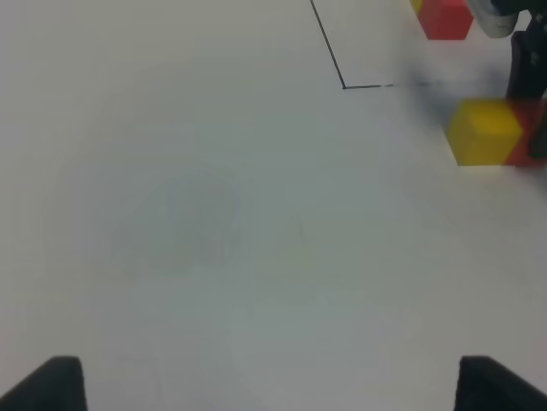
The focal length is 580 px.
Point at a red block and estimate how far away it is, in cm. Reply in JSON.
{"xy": [445, 19], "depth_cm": 57.8}
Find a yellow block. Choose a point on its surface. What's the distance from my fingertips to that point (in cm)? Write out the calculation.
Where the fingertips would meet: at (276, 375), depth ≈ 12.4 cm
Yellow block: at (483, 133), depth ≈ 45.8 cm
Forward = object depth - fingertip depth = 45.8 - 12.4 = 33.4 cm
Right of the fingertips ≈ 17.1 cm
Down from the fingertips ≈ -10.8 cm
Distance = √(forward² + right² + down²) = √(33.4² + 17.1² + (-10.8)²) = 39.0 cm
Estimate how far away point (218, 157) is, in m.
0.473
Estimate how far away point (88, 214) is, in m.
0.427
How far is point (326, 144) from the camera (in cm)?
49.2
